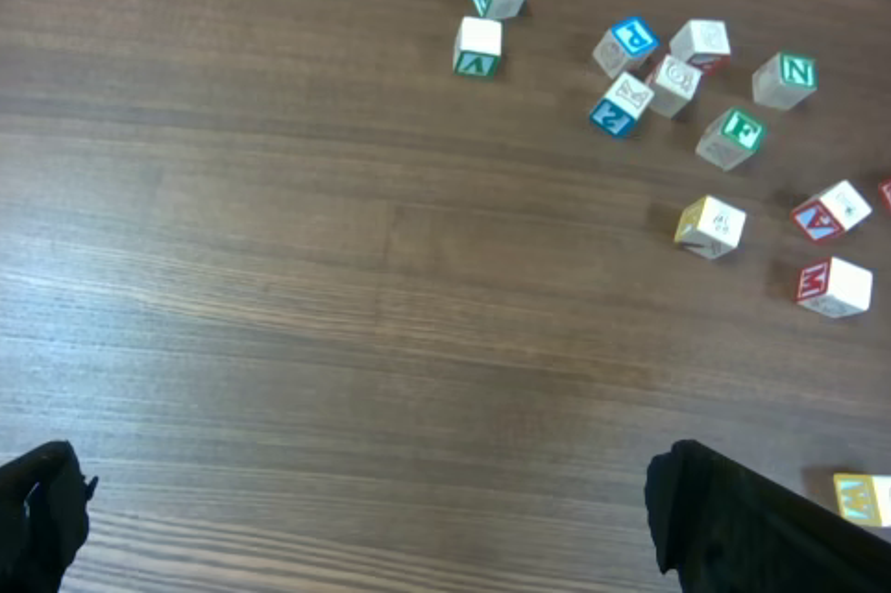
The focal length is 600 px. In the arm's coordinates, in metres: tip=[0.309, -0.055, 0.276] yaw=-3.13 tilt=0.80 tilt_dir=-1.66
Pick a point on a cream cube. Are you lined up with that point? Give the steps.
Cream cube: at (710, 222)
Going straight down, the gripper lands at: (326, 471)
Gap right in the picture: about 0.259 m
Gap up in the picture: about 0.164 m
Picture right, in the arm's axes = (cos(yaw), sin(yaw)) = (cos(-3.13), sin(-3.13)) = (-1.000, -0.012)
Picture up, in the arm's axes = (-sin(yaw), cos(yaw)) = (0.012, -1.000)
Move = gap right * picture right + gap up * picture up = 0.259 * (-1.000, -0.012) + 0.164 * (0.012, -1.000) = (-0.257, -0.167) m
New position = tip + move = (0.309, -0.055) + (-0.257, -0.167) = (0.052, -0.222) m
Distance to move = sqrt((-0.257)^2 + (-0.167)^2) = 0.306 m
Lined up (within 0.02 m)? 0.306 >= 0.02, so no
